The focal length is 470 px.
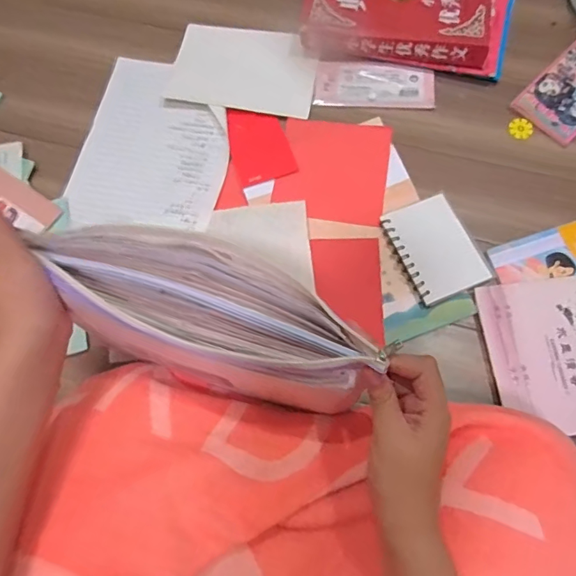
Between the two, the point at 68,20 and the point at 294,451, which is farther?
the point at 68,20

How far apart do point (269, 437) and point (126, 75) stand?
55.7 centimetres

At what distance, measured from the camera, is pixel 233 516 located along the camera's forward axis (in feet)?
1.347

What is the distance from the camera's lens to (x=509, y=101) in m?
0.635

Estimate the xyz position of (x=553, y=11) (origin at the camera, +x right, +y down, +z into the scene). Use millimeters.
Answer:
(406, -422, 684)

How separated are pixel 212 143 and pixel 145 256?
1.021 ft

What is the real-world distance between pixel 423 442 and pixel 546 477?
14.2cm

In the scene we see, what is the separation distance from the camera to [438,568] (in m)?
0.316

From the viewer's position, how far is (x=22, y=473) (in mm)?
362

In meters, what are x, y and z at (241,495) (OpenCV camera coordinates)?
(-0.040, 0.181, 0.419)

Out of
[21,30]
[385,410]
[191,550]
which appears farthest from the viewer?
[21,30]

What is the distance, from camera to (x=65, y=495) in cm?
38.7

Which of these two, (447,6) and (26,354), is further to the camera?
(447,6)

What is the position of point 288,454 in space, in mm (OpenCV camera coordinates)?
(1, 152, 436)

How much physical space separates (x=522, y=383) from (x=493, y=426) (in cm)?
13.4

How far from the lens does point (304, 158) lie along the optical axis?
0.628 m

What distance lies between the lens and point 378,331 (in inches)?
21.78

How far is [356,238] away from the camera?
58.8 centimetres

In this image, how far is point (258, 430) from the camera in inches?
17.47

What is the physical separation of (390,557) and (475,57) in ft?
2.010

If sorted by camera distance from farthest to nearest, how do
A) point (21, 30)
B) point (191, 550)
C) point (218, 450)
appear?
point (21, 30) → point (218, 450) → point (191, 550)

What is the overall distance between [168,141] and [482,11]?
18.48 inches
